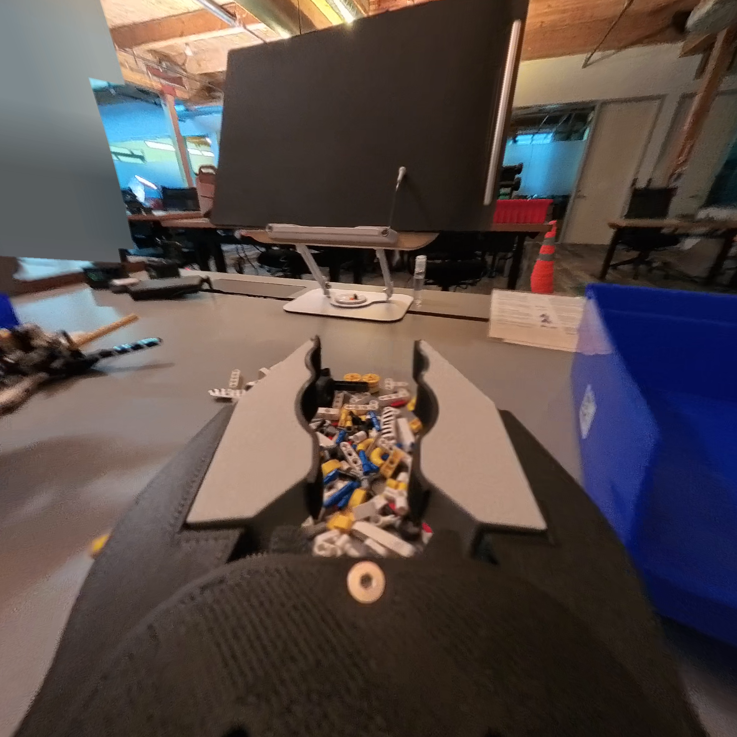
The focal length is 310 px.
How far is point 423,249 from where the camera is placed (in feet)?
6.898

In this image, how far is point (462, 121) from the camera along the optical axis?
1.333 ft

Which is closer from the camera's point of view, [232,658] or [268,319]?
[232,658]

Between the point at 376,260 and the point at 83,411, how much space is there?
4.129m

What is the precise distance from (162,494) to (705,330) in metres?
0.443

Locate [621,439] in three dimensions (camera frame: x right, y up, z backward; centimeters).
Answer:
(12.7, -3.6, -15.5)

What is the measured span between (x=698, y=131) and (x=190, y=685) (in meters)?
7.374

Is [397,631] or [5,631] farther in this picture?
[5,631]

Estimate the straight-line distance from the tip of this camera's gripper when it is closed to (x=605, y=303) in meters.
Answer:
0.307

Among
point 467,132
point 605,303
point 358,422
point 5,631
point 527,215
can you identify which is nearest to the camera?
point 5,631

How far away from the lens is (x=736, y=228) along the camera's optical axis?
9.409ft

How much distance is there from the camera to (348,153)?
456 millimetres

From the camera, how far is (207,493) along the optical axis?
0.222 ft

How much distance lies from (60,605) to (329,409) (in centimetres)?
19.4

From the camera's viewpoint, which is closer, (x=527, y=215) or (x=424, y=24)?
(x=424, y=24)

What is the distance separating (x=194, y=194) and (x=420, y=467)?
3.634 meters

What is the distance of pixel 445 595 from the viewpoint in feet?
0.159

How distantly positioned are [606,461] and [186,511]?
0.209 meters

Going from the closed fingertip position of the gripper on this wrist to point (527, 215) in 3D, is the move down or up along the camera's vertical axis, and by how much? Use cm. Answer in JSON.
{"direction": "up", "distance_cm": 74.4}

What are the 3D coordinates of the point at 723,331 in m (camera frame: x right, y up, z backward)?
(0.339, 0.035, -0.295)

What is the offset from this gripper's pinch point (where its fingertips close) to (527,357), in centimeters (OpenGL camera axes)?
(21.0, -0.1, -25.4)

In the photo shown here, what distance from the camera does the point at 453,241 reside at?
1846 mm

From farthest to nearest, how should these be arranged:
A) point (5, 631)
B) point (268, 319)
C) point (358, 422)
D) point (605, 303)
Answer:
point (268, 319), point (605, 303), point (358, 422), point (5, 631)

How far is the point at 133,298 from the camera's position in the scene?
624 millimetres

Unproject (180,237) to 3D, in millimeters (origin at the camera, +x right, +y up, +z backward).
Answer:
(-1609, 1125, -2653)

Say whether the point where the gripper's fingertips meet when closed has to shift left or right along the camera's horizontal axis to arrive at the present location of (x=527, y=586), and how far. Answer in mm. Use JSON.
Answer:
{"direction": "right", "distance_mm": 26}

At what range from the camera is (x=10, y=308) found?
44.6cm
